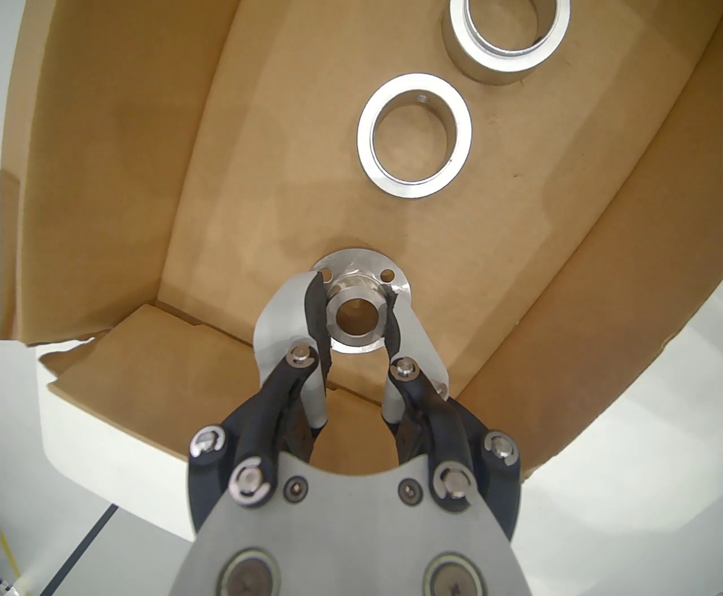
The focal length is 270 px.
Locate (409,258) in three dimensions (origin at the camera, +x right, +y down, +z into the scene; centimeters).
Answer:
(3.1, -2.3, 14.5)

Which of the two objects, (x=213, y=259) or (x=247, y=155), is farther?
(x=213, y=259)

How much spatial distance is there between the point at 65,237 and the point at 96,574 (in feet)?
1.950

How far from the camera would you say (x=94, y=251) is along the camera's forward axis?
124mm

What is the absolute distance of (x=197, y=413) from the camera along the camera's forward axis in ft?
0.434

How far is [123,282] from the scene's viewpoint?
0.472 feet

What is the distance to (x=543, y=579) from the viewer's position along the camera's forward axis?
256 millimetres

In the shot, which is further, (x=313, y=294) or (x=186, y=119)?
(x=186, y=119)

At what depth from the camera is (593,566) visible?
0.243 m

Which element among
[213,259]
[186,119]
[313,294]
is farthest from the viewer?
[213,259]

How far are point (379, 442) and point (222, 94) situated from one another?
8.07 inches

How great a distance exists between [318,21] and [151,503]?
0.402 metres

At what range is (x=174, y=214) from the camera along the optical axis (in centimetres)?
14.8

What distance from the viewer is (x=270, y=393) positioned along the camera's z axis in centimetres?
7.4

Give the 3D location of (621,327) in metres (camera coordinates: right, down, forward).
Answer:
(0.107, 0.010, 0.101)

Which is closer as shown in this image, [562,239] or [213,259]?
[562,239]

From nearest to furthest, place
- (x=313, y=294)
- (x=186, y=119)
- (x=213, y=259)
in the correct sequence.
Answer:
1. (x=313, y=294)
2. (x=186, y=119)
3. (x=213, y=259)

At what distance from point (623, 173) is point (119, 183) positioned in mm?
239

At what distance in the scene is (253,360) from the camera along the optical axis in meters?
0.166

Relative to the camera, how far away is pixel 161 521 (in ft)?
0.866

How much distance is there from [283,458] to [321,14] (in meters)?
0.171

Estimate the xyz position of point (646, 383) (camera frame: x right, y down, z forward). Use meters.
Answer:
(0.191, 0.053, 0.161)

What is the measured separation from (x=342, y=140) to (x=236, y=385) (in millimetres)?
140
